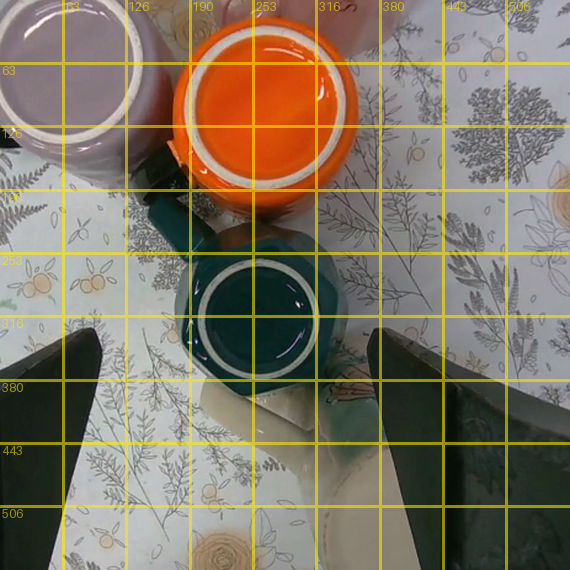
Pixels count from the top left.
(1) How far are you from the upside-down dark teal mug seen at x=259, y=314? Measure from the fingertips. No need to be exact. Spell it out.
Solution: four centimetres
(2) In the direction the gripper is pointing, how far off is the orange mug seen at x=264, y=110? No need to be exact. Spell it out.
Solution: eleven centimetres
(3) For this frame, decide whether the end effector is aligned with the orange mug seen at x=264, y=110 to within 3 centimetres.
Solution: yes
